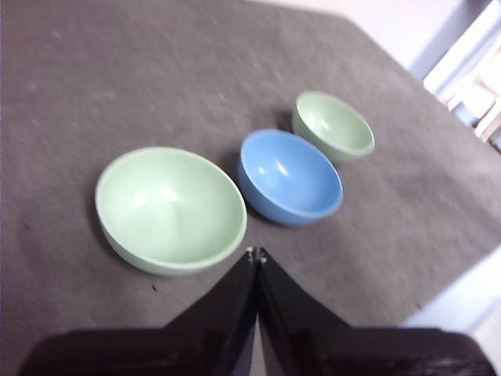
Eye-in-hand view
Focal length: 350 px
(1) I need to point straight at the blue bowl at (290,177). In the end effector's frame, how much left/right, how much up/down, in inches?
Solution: 1.8 in to the right; 3.5 in down.
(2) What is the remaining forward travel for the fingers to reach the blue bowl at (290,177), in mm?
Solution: ~364 mm.
